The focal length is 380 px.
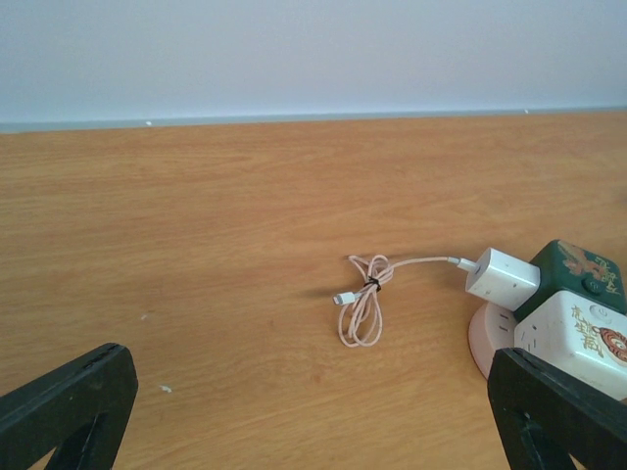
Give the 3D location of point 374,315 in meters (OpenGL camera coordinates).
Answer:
(0.056, -0.073, -0.336)

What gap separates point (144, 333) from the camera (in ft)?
0.958

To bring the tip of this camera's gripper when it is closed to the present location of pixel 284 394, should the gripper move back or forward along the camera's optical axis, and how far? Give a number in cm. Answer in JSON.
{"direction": "forward", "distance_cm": 18.6}

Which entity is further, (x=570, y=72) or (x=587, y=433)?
(x=570, y=72)

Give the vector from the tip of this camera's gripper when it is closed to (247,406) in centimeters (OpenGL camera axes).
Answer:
(-4.5, -9.0, -17.6)

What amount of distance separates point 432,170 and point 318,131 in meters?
0.154

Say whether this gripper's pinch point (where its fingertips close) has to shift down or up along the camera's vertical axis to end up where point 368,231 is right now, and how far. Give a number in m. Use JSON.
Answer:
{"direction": "up", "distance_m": 0.034}

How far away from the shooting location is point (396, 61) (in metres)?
0.517

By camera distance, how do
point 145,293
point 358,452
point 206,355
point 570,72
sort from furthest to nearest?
point 570,72
point 145,293
point 206,355
point 358,452

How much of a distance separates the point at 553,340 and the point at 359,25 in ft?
1.296

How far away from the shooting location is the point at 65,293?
0.301 metres

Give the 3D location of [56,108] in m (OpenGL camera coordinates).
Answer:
(-0.288, 0.141, -0.430)

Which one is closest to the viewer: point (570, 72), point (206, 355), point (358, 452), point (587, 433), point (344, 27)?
point (587, 433)

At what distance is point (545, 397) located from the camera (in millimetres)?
72

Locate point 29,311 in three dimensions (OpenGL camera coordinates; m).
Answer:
(-0.212, -0.060, -0.287)

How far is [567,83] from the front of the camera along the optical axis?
2.156 ft

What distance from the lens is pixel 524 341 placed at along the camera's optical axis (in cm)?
28.6

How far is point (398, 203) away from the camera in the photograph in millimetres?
437

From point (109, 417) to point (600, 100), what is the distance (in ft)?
3.030

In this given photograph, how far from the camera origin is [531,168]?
531 mm

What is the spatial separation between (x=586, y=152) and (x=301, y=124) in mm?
448

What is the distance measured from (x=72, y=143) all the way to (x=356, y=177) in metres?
0.315

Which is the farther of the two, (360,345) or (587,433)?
(360,345)

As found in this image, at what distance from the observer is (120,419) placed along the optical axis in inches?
3.48

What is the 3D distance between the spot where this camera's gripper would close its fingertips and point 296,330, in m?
0.225

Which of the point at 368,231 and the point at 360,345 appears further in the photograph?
the point at 368,231

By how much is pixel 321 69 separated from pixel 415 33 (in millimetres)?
130
